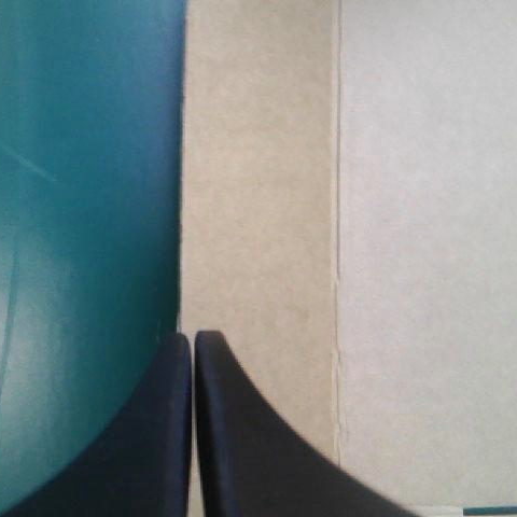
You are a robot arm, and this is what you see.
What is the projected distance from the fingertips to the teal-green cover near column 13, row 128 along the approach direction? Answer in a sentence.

The axial distance from the jaws to the teal-green cover near column 13, row 128 is 0.159 m.

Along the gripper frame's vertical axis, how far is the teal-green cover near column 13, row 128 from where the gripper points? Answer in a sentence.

The TCP, moving up or down in the end effector's frame to center on the teal-green cover near column 13, row 128, needs to go 0.027 m up.

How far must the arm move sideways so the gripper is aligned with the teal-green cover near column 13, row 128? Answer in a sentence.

The left/right displacement of the teal-green cover near column 13, row 128 relative to the tool tip is 0.084 m left.

